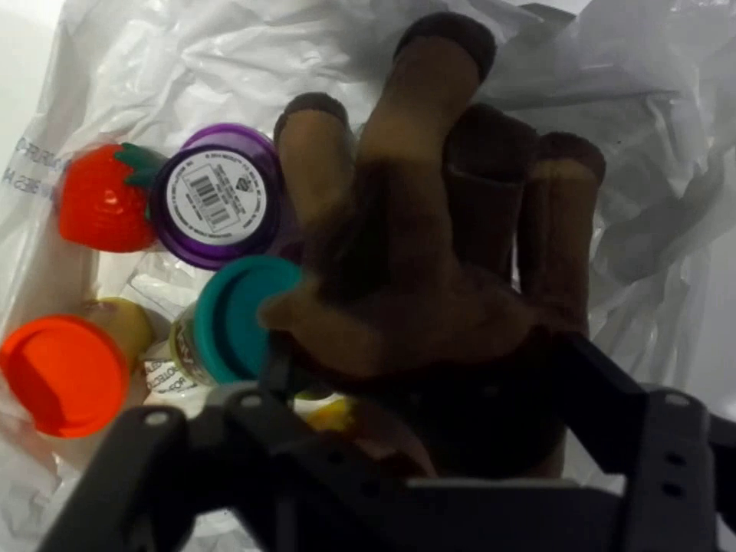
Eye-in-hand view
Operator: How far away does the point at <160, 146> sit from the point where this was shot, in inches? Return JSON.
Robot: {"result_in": 9.2}
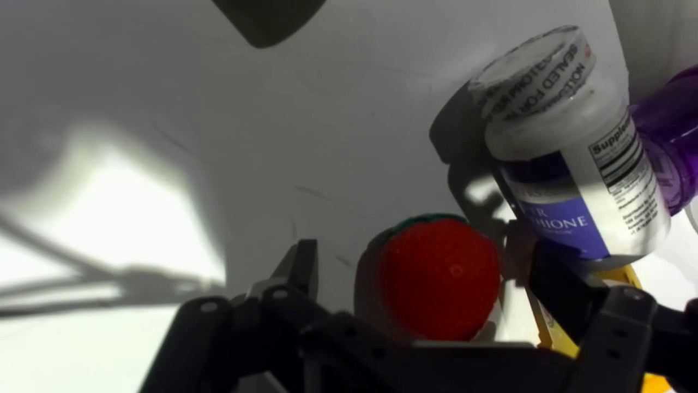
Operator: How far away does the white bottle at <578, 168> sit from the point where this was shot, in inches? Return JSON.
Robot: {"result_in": 5.0}
